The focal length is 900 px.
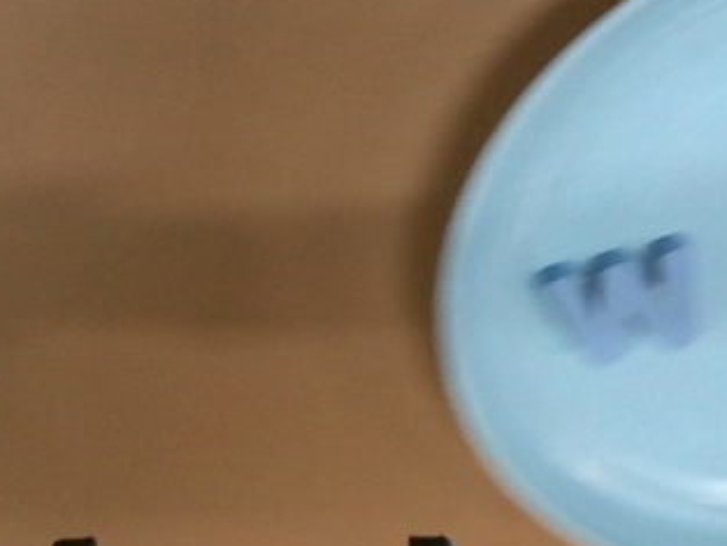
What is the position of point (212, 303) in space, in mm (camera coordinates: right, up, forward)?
(-45, -9, 263)

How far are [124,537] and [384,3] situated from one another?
0.207m

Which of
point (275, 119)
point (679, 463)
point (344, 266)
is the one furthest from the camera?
point (679, 463)

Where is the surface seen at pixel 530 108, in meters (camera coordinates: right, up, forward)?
(0.037, 0.037, 0.202)

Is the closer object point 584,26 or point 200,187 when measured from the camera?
point 584,26

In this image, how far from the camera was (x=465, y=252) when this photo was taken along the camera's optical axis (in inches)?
8.84

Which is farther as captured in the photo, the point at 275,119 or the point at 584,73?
the point at 275,119

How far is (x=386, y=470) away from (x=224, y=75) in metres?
0.137

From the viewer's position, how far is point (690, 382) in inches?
10.33

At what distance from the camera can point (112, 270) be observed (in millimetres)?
260

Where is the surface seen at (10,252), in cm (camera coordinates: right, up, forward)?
(-10.4, 0.6, 25.8)

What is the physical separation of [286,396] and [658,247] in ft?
0.383

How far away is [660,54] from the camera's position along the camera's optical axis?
21.5 centimetres

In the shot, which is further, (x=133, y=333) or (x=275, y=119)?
(x=133, y=333)

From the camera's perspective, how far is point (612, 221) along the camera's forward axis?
239 millimetres

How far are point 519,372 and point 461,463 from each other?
1.85 inches

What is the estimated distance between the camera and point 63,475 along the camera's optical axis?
0.990ft

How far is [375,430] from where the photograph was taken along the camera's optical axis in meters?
0.283

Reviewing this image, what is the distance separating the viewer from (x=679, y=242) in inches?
9.40

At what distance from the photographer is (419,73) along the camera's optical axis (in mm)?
225

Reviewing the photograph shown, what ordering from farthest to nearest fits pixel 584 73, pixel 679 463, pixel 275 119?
pixel 679 463, pixel 275 119, pixel 584 73

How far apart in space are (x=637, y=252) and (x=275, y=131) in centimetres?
10.1

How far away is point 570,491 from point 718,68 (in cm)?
12.6
